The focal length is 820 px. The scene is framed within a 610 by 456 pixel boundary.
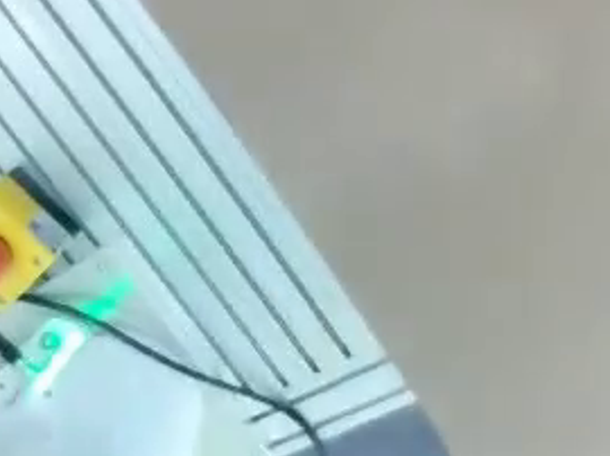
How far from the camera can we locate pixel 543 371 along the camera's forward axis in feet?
1.484

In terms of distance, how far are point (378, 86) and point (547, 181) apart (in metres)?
0.099

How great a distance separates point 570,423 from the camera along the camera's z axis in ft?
1.520

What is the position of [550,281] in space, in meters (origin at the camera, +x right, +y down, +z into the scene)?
(0.133, 0.027, 0.429)

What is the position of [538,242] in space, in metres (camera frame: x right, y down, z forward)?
(0.124, 0.006, 0.422)

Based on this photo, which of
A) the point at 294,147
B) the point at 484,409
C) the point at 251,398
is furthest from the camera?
the point at 251,398

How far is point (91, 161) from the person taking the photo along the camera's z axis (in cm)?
58.8

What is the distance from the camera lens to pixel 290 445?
2.184ft

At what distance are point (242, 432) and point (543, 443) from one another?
10.58 inches

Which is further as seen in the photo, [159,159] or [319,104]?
[159,159]

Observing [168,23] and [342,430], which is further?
[342,430]

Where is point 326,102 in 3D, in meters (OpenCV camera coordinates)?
(0.012, -0.063, 0.410)

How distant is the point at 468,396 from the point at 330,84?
0.198 meters

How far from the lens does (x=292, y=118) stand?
1.365 ft

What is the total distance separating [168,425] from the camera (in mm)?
615

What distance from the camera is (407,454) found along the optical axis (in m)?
1.490

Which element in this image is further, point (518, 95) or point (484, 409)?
point (484, 409)

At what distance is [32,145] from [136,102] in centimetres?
9.3

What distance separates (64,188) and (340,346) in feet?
0.797

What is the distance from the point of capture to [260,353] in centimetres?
63.4

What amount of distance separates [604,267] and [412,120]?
0.131 meters

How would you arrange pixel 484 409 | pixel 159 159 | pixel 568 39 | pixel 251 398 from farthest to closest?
pixel 251 398, pixel 159 159, pixel 484 409, pixel 568 39

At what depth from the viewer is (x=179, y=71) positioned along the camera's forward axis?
0.551 meters
